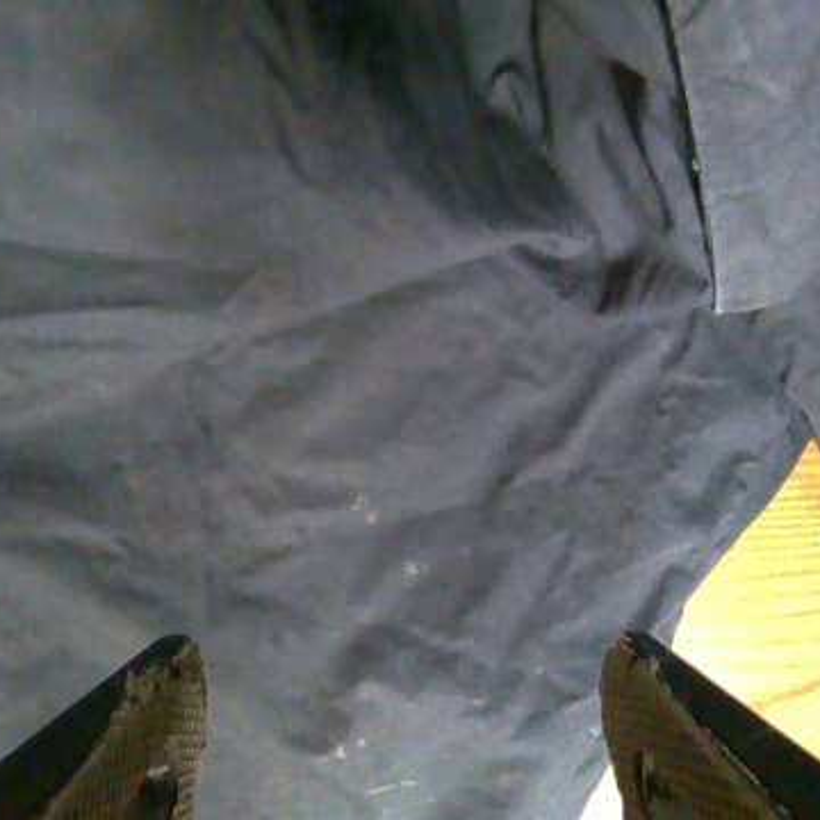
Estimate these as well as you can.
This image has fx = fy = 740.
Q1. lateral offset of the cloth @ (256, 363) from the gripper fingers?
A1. 4.3 cm to the left

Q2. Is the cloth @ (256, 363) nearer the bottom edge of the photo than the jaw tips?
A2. no

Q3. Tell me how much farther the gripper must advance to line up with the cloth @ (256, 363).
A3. roughly 12.9 cm

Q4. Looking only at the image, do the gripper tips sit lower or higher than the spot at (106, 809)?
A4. higher

